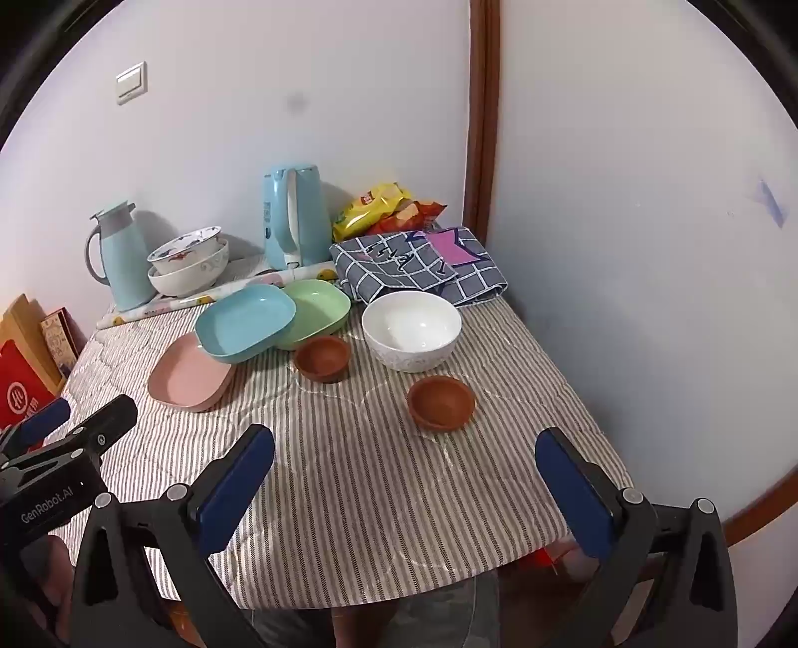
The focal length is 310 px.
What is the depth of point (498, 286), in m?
0.48
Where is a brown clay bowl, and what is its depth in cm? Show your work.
Location: (442, 404)
Opposite edges: (408, 403), (475, 403)
Span in pixels = 475 - 408 = 67 px
Real span ≈ 7.1 cm
Depth = focal length · real span / span in pixels = 310 · 7.1 / 67 = 32.9 cm
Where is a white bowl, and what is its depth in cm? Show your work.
Location: (411, 329)
Opposite edges: (364, 331), (460, 331)
Span in pixels = 460 - 364 = 96 px
Real span ≈ 11.5 cm
Depth = focal length · real span / span in pixels = 310 · 11.5 / 96 = 37.1 cm
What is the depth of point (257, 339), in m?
0.37
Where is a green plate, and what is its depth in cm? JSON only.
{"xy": [322, 307], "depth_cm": 47.9}
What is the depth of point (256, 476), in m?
0.09
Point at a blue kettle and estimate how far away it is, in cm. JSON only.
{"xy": [298, 228], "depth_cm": 50.8}
